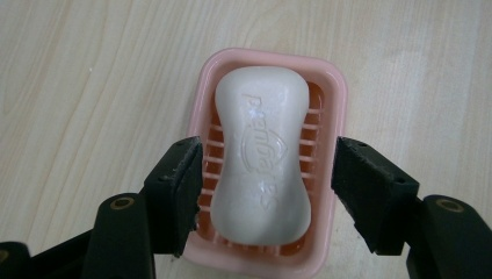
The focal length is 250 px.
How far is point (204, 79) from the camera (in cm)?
14.6
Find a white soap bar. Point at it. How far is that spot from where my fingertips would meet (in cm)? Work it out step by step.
Where the fingertips would meet: at (267, 156), depth ≈ 11.4 cm
White soap bar: at (261, 157), depth ≈ 12.1 cm
Forward = object depth − fingertip depth = 12.1 − 11.4 = 0.7 cm
Right of the fingertips ≈ -0.2 cm
Down from the fingertips ≈ 0.1 cm
Total distance = √(forward² + right² + down²) = √(0.7² + (-0.2)² + 0.1²) = 0.7 cm
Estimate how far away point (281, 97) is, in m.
0.12
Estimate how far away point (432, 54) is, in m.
0.17
